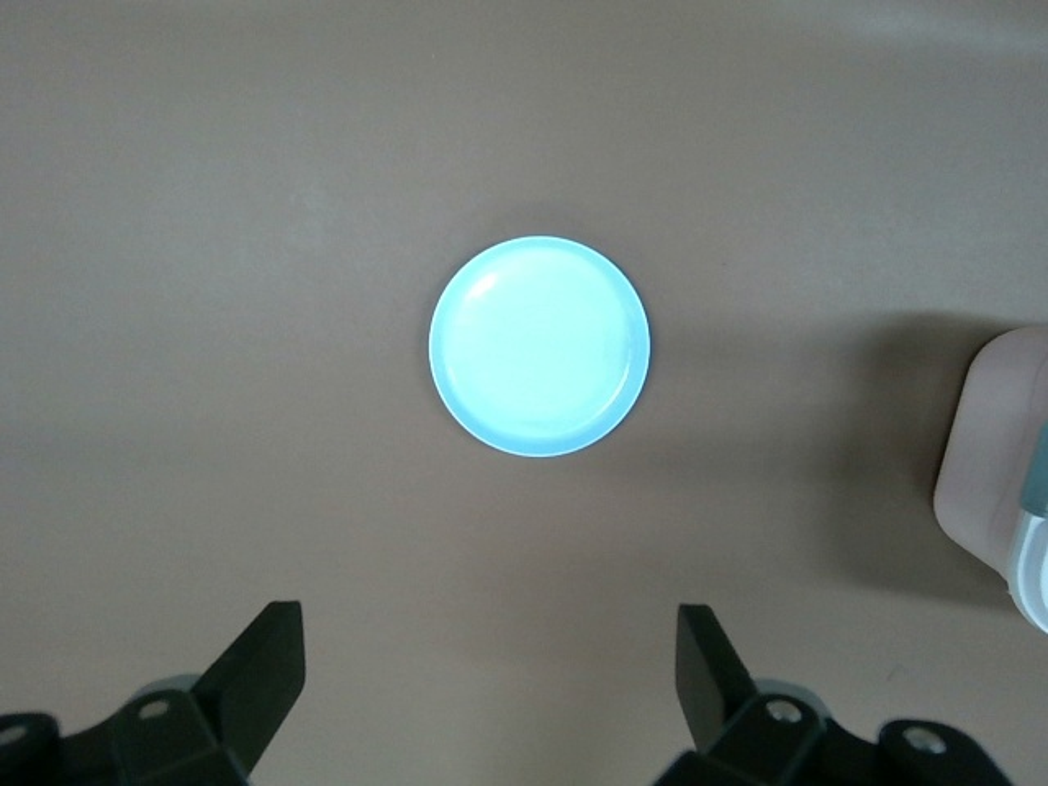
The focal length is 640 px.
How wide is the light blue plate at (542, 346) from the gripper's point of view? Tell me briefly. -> The true width of the light blue plate at (542, 346) is 0.187 meters.
